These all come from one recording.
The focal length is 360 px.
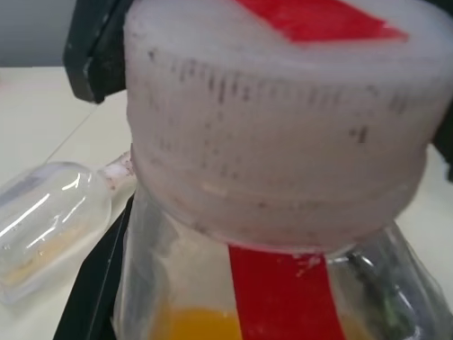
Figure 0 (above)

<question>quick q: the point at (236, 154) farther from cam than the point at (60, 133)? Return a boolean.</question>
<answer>false</answer>
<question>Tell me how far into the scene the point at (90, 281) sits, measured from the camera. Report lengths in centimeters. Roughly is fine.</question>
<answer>6 cm</answer>
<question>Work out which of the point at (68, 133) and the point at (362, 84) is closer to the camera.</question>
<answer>the point at (362, 84)</answer>
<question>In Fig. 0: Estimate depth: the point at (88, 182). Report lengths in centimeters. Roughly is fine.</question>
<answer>24 cm</answer>
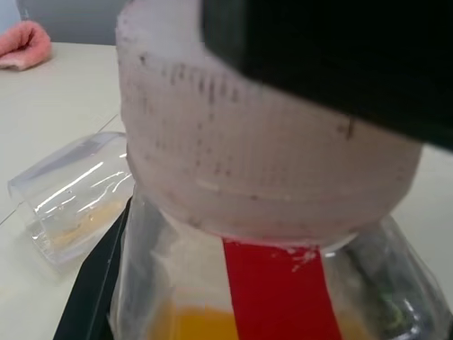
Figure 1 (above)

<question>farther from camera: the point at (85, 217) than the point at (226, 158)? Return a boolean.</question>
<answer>true</answer>
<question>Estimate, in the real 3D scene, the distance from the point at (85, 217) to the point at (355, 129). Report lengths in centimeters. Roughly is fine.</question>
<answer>20 cm</answer>
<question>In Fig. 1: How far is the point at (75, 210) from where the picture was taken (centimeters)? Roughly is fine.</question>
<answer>23 cm</answer>
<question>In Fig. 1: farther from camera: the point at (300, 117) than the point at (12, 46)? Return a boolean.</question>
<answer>false</answer>
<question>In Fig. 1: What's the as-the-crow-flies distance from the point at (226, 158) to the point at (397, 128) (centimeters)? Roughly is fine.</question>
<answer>3 cm</answer>
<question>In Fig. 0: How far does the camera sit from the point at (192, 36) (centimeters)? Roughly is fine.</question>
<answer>6 cm</answer>
